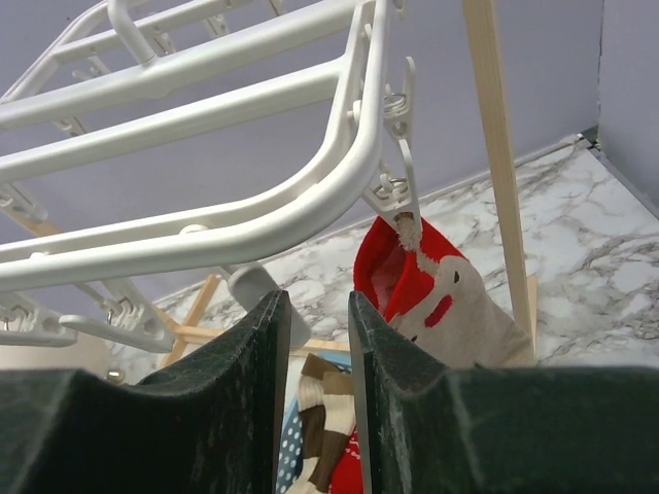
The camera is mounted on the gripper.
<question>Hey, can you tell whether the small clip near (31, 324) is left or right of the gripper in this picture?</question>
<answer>Left.</answer>
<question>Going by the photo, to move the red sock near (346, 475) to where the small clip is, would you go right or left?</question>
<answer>Left.</answer>
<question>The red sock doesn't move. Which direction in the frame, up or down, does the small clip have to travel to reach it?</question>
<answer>Down.</answer>
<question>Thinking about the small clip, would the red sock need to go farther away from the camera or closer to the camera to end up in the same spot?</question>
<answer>Closer.</answer>
